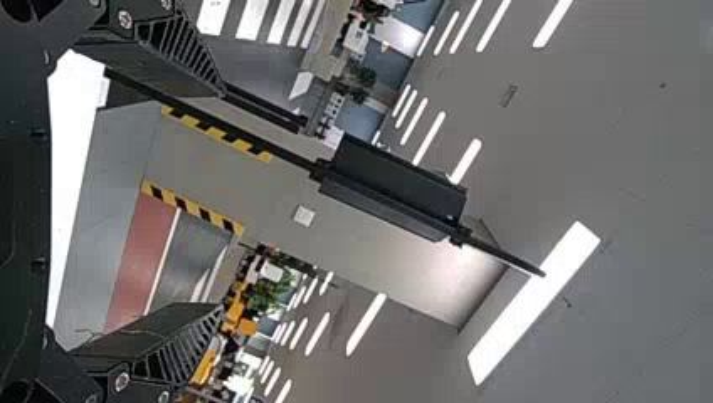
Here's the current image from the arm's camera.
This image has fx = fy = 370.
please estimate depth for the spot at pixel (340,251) Estimated at 2.71 metres.
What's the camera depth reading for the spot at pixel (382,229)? It's roughly 2.64 metres from the lens.
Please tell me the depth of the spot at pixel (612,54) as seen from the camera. The depth is 2.67 metres.
